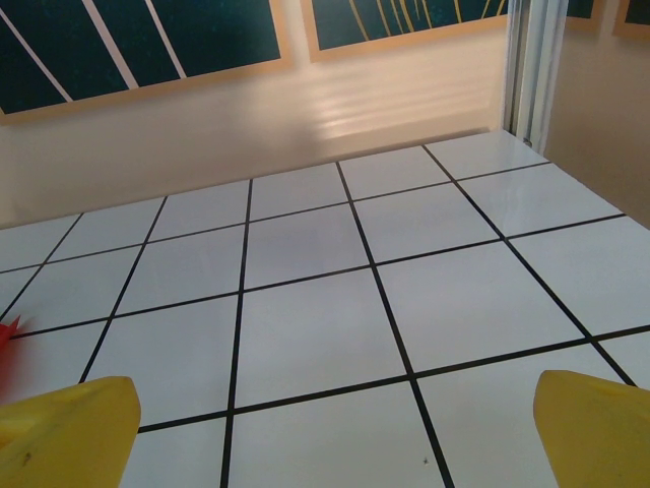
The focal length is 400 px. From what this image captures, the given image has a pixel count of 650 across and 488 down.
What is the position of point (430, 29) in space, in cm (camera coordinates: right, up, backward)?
(11.5, 23.7, -43.3)

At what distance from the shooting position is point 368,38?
0.431 m

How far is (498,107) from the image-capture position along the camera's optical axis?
48.7 centimetres

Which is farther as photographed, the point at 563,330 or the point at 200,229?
the point at 200,229

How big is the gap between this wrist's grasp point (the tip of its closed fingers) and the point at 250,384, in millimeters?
150

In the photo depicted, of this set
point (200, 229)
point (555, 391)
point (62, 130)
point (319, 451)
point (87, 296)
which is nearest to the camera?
point (555, 391)

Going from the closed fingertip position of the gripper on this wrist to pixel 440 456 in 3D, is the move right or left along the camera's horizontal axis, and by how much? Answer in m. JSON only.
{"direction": "right", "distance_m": 0.050}

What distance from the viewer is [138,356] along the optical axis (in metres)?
0.261

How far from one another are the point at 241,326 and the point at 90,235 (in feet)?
0.798

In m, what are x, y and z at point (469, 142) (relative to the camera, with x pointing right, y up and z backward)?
(0.161, 0.117, -0.444)

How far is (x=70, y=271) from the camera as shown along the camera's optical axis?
36.0cm

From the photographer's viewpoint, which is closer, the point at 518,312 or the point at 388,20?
the point at 518,312

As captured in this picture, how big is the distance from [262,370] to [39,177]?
16.05 inches

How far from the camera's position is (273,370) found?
0.235 meters

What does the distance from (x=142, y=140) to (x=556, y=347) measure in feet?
1.473

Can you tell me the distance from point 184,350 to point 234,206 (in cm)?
18.6

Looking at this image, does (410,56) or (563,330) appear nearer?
(563,330)

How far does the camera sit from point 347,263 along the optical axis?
30.5cm

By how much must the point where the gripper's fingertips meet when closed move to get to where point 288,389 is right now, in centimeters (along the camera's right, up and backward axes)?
(-2.2, -4.4, -12.9)

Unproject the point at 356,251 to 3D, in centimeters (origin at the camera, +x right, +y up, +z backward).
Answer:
(2.5, -0.3, -31.6)

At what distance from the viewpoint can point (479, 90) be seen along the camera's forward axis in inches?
18.68

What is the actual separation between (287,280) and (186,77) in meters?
0.274

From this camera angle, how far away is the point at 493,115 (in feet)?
1.614

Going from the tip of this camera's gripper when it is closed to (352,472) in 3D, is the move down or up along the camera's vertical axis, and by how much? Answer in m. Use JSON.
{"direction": "down", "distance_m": 0.067}

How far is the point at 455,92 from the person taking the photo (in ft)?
1.547

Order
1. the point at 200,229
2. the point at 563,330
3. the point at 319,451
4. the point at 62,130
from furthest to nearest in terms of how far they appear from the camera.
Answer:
1. the point at 62,130
2. the point at 200,229
3. the point at 563,330
4. the point at 319,451

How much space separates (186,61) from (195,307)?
0.280 m
